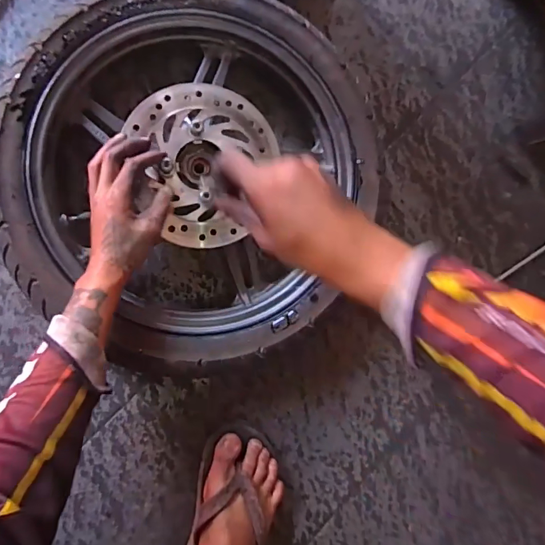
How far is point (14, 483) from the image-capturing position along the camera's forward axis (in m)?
0.309

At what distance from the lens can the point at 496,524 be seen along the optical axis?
2.176 feet

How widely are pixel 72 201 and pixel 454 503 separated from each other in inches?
25.37

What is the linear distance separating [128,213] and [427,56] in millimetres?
504

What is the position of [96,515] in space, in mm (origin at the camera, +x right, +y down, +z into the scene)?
(-216, 295, 525)

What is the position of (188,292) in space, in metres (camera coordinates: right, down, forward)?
(-0.110, 0.025, 0.563)

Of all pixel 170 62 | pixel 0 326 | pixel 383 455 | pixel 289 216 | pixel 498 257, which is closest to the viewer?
pixel 289 216

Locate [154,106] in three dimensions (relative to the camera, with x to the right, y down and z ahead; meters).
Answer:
(-0.133, -0.186, 0.475)

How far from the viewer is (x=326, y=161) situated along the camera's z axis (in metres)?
0.569

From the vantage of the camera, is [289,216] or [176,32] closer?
[289,216]

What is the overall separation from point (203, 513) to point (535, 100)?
2.421ft

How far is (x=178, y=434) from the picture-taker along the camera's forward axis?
1.821 ft

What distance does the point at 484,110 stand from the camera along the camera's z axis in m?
0.687

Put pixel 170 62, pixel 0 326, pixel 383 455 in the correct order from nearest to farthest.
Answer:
pixel 0 326 → pixel 170 62 → pixel 383 455

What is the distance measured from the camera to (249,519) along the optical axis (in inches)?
20.75

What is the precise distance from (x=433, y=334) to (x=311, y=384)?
1.096 feet

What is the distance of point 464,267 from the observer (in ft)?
1.087

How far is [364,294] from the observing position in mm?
313

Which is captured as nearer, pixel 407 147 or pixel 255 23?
pixel 255 23

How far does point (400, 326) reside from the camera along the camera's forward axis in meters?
0.306

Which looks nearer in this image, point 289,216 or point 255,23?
point 289,216

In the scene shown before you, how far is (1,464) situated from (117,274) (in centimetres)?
18.6

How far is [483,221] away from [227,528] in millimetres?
535
